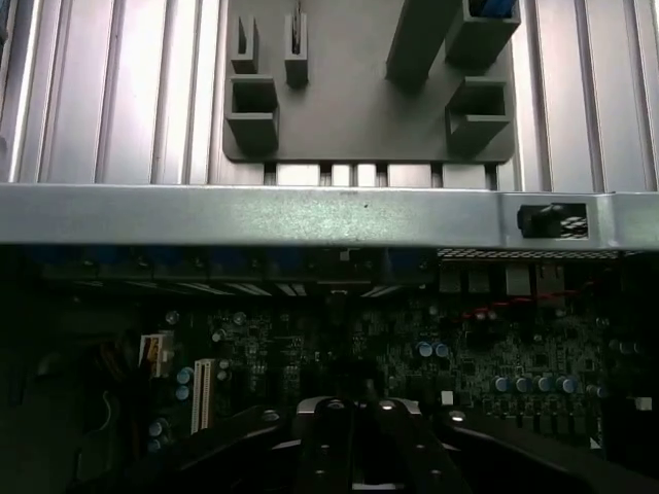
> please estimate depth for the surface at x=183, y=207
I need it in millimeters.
109
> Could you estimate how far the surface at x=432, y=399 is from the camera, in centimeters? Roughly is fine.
24
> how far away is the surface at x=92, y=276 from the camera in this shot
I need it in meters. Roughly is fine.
0.15
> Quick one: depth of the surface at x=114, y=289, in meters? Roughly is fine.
0.19
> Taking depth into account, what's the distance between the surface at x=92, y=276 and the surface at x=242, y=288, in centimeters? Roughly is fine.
6
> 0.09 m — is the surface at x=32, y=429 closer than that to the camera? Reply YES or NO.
NO
